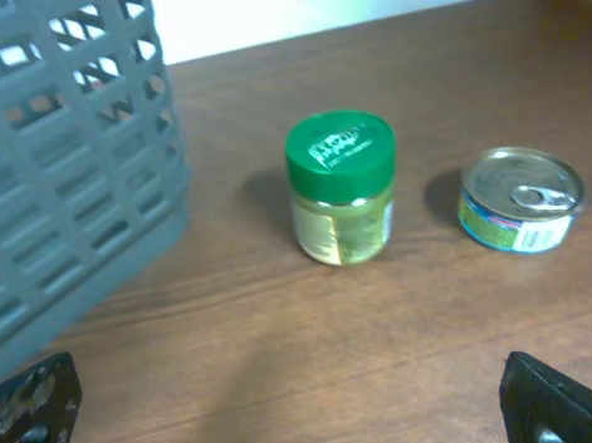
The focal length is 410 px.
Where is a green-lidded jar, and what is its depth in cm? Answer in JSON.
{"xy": [339, 143], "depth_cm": 24.2}
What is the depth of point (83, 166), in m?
0.230
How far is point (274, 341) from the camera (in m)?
0.250
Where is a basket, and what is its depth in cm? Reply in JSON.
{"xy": [40, 171], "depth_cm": 21.0}
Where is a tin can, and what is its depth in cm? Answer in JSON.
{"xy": [520, 201], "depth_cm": 26.3}
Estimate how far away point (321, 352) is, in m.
0.242
